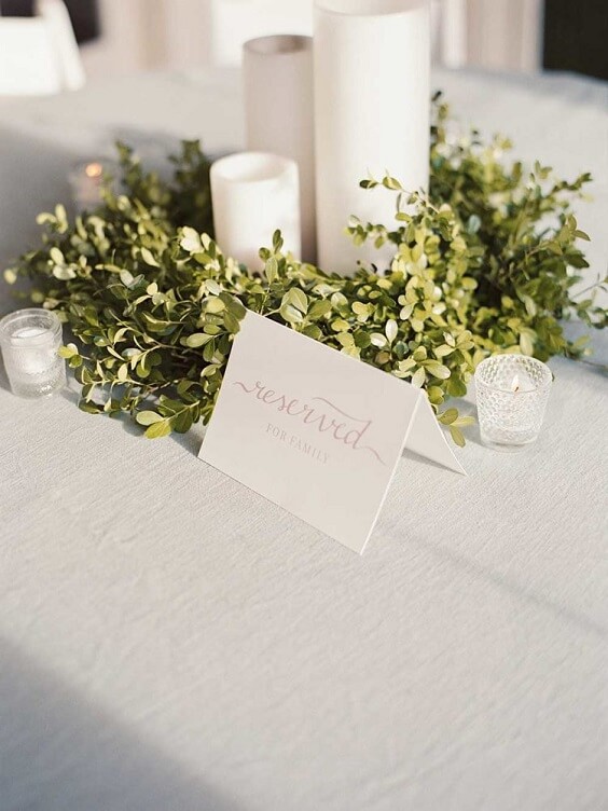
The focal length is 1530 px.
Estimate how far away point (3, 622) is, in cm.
111.1
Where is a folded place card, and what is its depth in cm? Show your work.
Location: (316, 428)
Endpoints: (225, 376), (463, 471)
Size in pixels = sqrt((463 - 225)^2 + (471 - 376)^2) = 256 px
Real size: about 19.9 cm
Distance = focal length * real size / size in pixels = 1530 * 19.9 / 256 = 118.9 cm
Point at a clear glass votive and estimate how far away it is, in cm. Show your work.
Location: (511, 400)
Endpoints: (506, 450), (516, 355)
Size in pixels = sqrt((516 - 506)^2 + (450 - 355)^2) = 96 px
Real size: about 7.7 cm
Distance = focal length * real size / size in pixels = 1530 * 7.7 / 96 = 122.7 cm
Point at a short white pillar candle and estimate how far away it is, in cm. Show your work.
Location: (256, 205)
Endpoints: (254, 152), (256, 269)
Size in pixels = sqrt((256 - 254)^2 + (269 - 152)^2) = 117 px
Real size: about 10.3 cm
Distance = focal length * real size / size in pixels = 1530 * 10.3 / 117 = 134.7 cm
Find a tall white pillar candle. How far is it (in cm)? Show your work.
Location: (284, 112)
Endpoints: (268, 37), (312, 261)
Size in pixels = sqrt((312 - 268)^2 + (261 - 37)^2) = 228 px
Real size: about 21.4 cm
Distance = focal length * real size / size in pixels = 1530 * 21.4 / 228 = 143.6 cm
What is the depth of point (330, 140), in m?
1.356
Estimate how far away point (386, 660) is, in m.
1.067
